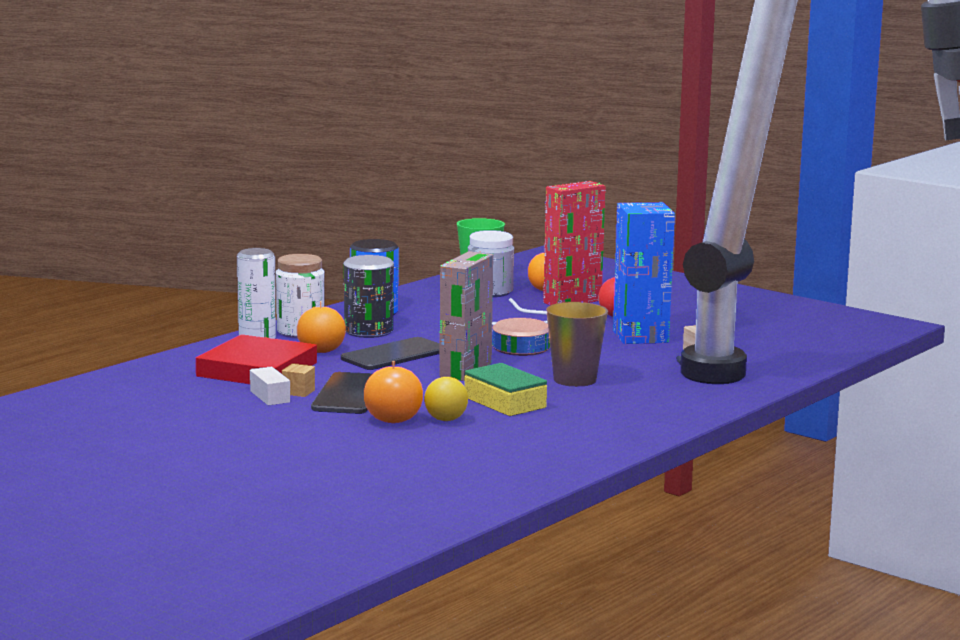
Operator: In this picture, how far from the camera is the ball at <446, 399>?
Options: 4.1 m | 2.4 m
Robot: 2.4 m
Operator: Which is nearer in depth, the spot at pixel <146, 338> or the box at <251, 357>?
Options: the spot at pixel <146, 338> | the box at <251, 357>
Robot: the box at <251, 357>
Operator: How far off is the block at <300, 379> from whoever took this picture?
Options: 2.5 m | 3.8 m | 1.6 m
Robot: 2.5 m
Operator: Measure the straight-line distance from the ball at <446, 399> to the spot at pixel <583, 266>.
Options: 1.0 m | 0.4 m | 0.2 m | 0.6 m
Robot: 0.6 m
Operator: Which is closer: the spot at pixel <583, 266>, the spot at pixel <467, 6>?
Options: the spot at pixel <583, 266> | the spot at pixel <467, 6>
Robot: the spot at pixel <583, 266>
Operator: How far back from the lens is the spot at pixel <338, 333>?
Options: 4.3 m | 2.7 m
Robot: 2.7 m
